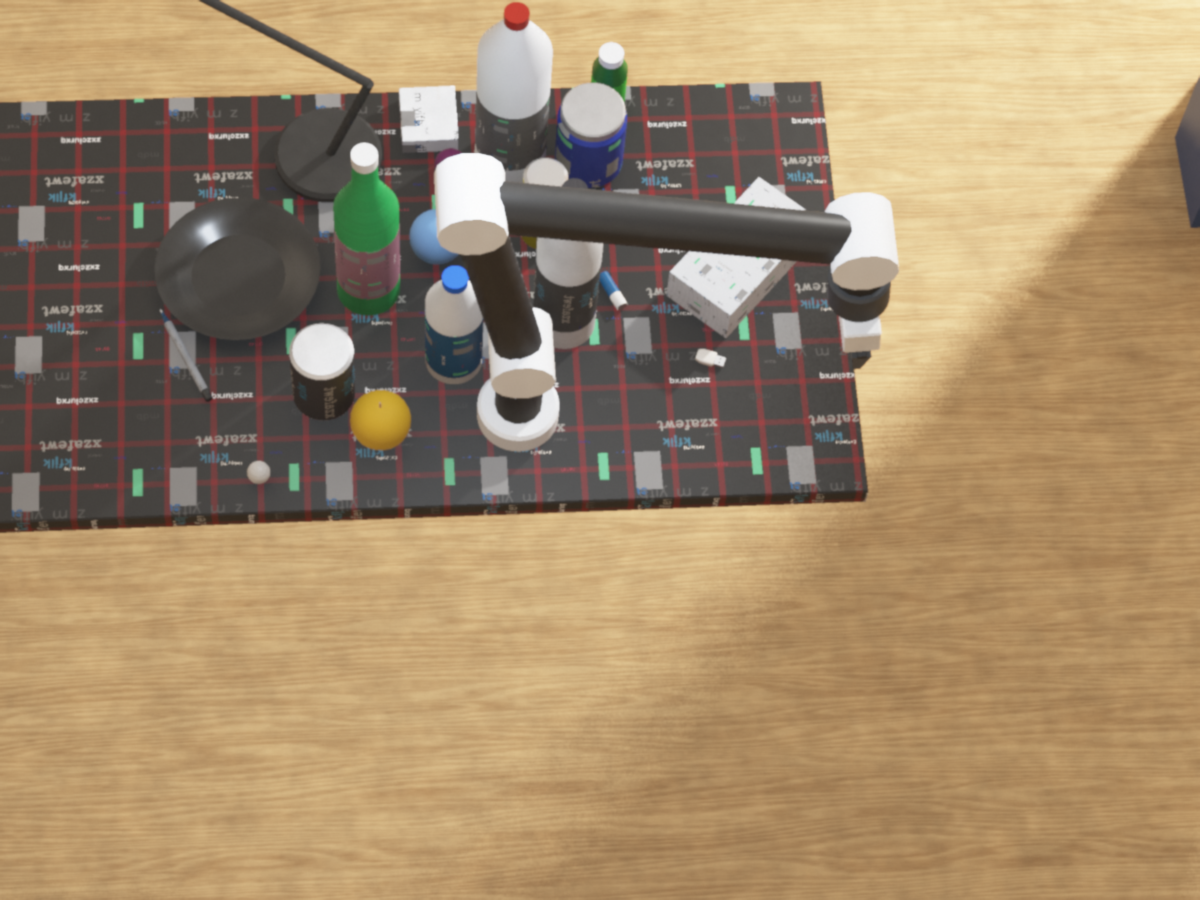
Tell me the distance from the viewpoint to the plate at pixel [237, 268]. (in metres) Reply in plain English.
Close to 3.73 metres.

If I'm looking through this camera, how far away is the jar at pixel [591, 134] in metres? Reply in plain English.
Looks like 3.70 metres.

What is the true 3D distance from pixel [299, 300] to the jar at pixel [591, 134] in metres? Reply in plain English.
Looks like 0.40 metres.

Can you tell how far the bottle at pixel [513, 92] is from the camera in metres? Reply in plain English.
Around 3.61 metres.

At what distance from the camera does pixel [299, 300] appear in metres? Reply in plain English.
Roughly 3.70 metres.

